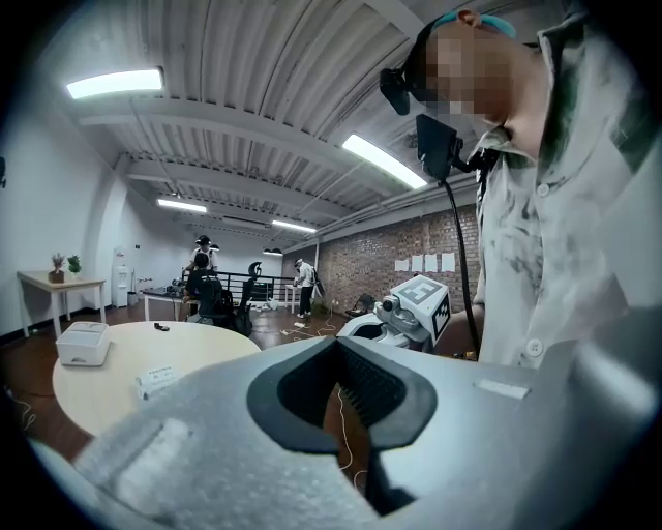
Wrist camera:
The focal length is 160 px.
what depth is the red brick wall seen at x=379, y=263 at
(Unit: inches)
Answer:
The camera is 133.8 inches from the red brick wall seen at x=379, y=263.
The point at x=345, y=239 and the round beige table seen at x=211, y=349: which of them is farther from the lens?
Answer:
The point at x=345, y=239, I'd say.
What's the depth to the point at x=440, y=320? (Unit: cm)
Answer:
That's 19.1 centimeters.
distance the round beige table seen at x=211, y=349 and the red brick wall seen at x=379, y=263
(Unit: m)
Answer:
Best guess: 3.266 meters.
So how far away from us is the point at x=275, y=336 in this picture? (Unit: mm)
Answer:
It's roughly 2564 millimeters from the lens.
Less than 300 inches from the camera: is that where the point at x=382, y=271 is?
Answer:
Yes.
